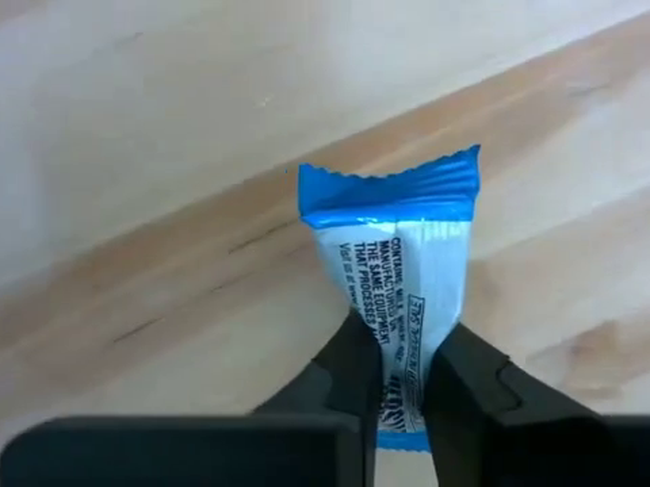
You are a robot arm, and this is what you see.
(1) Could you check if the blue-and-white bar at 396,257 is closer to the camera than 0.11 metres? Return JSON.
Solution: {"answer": true}
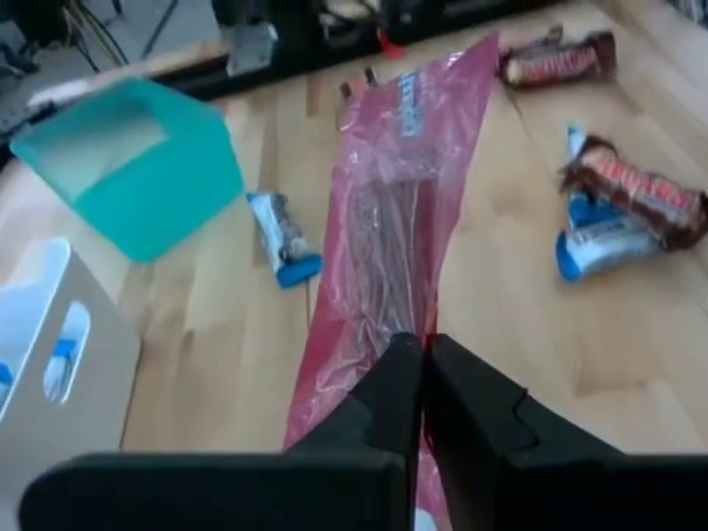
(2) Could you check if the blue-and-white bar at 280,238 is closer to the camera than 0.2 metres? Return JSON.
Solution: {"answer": false}
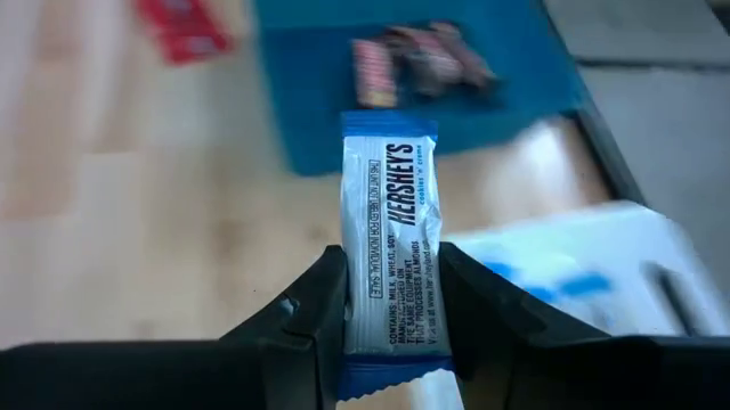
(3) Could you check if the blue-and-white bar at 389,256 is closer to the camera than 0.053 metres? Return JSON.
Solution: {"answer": false}
